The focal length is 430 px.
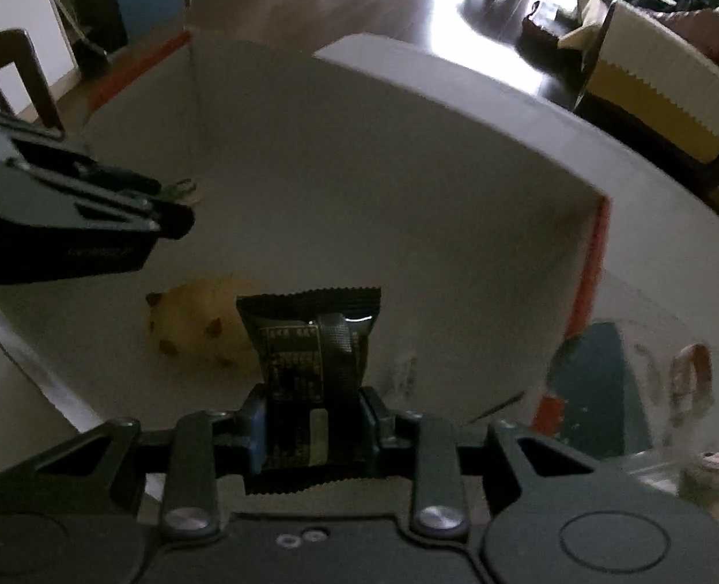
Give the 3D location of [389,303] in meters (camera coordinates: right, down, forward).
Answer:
(0.018, 0.007, 0.263)

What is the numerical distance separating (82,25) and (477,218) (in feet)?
7.54

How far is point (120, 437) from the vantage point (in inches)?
2.88

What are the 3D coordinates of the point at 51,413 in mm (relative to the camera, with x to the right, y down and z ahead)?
(-185, 74, 204)

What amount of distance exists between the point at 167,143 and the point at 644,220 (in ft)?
1.33

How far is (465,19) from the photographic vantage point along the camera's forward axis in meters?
1.98

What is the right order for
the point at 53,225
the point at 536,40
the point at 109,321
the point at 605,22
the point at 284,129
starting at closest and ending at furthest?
1. the point at 53,225
2. the point at 109,321
3. the point at 284,129
4. the point at 605,22
5. the point at 536,40

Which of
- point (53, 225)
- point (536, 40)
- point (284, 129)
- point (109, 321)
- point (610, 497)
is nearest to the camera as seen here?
point (610, 497)

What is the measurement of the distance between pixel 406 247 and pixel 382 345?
0.07 metres

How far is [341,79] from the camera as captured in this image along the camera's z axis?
220 mm

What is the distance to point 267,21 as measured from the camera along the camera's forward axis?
175.9 cm

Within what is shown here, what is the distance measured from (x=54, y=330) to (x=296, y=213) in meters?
0.18

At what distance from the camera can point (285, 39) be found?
168.5 centimetres

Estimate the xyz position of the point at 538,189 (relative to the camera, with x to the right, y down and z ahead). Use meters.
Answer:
(0.097, -0.054, 0.212)

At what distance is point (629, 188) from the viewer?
1.148 ft

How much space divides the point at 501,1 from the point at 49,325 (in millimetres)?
2960

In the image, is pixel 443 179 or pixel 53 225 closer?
pixel 53 225

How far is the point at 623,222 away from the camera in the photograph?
32.6 cm

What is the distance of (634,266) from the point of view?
0.999 ft

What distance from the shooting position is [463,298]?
0.27 m

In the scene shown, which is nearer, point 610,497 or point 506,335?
point 610,497

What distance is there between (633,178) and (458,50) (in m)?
1.78

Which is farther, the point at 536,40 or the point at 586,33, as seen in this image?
the point at 536,40
